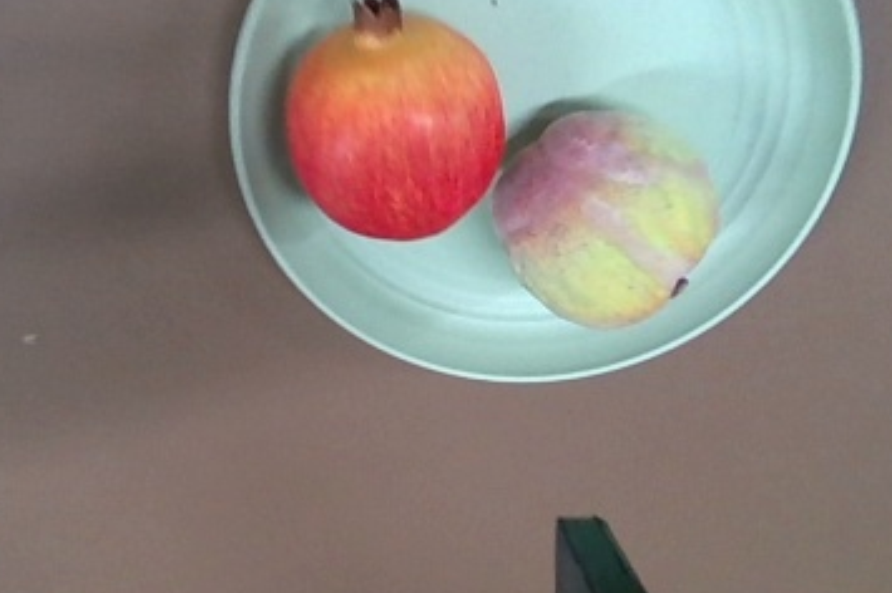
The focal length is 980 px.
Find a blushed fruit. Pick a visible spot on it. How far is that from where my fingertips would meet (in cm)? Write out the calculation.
Where the fingertips would meet: at (268, 536), depth ≈ 16.4 cm
Blushed fruit: at (609, 202), depth ≈ 32.3 cm
Ahead = object depth − fingertip depth = 32.3 − 16.4 = 15.9 cm
Right of the fingertips ≈ 10.3 cm
Down from the fingertips ≈ -5.3 cm
Total distance = √(ahead² + right² + down²) = √(15.9² + 10.3² + (-5.3)²) = 19.7 cm
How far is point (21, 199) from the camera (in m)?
0.405
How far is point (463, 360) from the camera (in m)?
0.408
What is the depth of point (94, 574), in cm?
49.6
